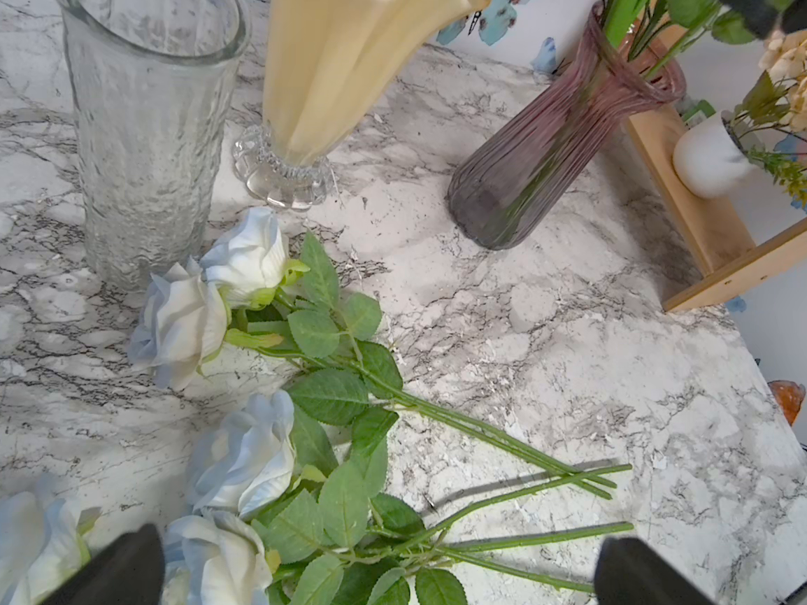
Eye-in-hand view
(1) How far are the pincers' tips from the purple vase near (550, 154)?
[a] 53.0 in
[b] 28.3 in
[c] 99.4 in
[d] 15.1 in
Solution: d
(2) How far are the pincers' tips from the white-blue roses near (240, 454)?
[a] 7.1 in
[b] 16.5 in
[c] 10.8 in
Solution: a
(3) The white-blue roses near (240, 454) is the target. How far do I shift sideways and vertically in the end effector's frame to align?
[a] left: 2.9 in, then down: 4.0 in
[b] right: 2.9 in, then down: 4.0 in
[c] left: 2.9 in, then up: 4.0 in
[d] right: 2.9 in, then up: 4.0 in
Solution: a
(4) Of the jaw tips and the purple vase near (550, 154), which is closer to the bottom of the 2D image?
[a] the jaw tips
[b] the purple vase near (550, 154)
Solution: a
